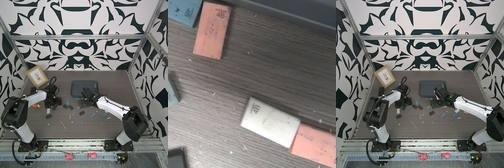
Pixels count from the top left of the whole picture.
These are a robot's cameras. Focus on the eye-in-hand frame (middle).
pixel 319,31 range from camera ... 17.2 cm
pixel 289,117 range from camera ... 18.0 cm
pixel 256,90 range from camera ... 18.6 cm
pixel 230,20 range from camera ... 17.8 cm
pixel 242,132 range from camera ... 18.7 cm
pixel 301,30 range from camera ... 18.7 cm
